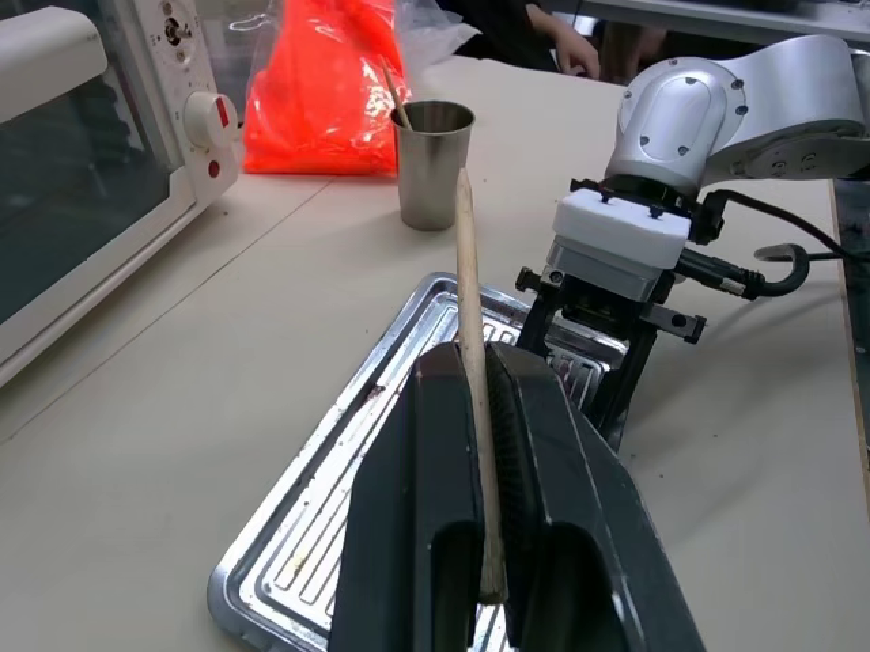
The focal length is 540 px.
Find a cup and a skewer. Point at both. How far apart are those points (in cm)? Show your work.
Cup: pixel (432, 163), depth: about 40.0 cm
Skewer: pixel (469, 328), depth: about 9.8 cm
Offset in the image plane: about 12.4 cm
Depth offset = 40.0 - 9.8 = 30.2 cm
Distance = sqrt(offset in the image plane^2 + depth offset^2) = sqrt(12.4^2 + 30.2^2) = 32.6 cm
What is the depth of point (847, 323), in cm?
37.1
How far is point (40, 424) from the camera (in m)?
0.290
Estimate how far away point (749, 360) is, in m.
0.340
